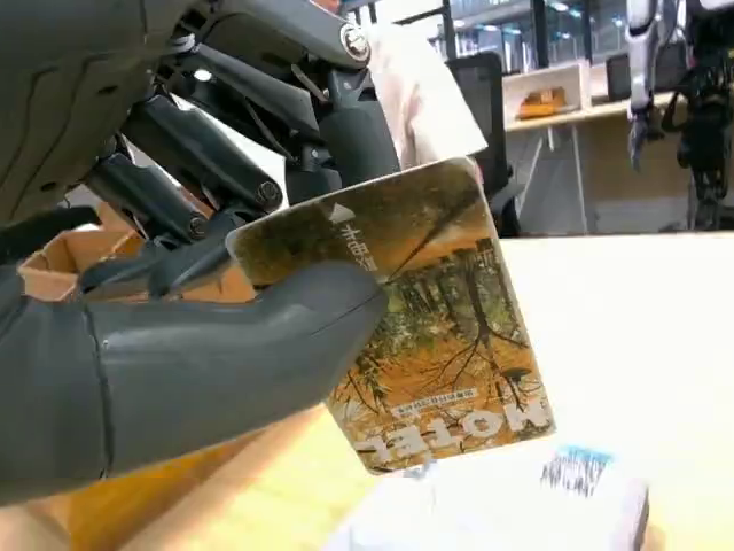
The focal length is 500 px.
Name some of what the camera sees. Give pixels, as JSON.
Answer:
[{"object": "card", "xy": [424, 334]}]

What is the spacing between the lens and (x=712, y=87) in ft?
5.742

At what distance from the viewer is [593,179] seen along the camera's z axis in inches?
116.81

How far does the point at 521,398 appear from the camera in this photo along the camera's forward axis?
0.492 ft

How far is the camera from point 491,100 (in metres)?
1.268

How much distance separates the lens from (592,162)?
2.934 meters

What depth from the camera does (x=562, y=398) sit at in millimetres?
279

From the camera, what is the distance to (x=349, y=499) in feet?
0.740
